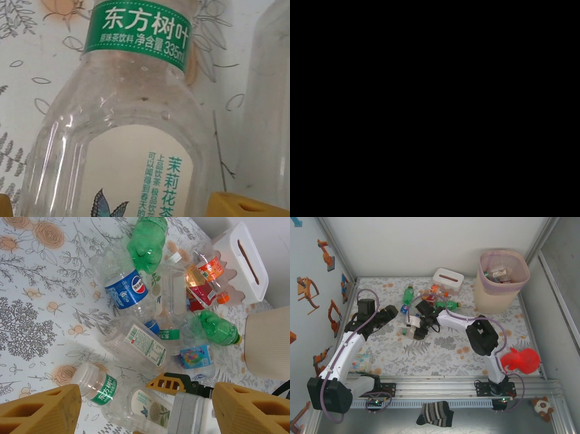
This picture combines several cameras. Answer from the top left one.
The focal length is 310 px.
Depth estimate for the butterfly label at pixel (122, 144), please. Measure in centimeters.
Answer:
8.8 centimeters
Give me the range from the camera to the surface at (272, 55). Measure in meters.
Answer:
0.159 meters
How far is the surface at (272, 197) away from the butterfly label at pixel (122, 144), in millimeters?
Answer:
94 millimeters
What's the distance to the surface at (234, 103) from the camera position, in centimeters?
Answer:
15.4 centimeters
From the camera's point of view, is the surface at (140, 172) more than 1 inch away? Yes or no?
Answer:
yes
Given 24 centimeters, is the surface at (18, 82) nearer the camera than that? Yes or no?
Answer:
yes
